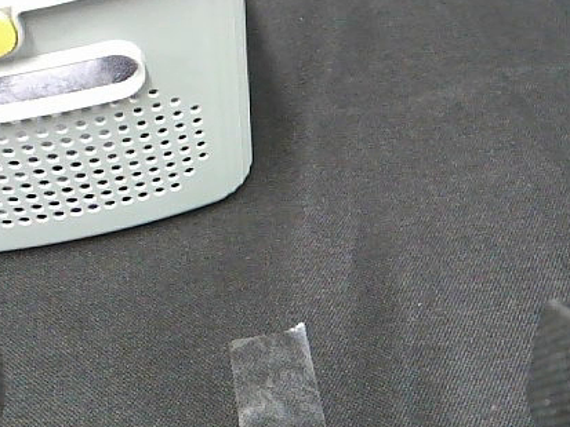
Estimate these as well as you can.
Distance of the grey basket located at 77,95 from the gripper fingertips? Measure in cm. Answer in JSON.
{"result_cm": 26.2}
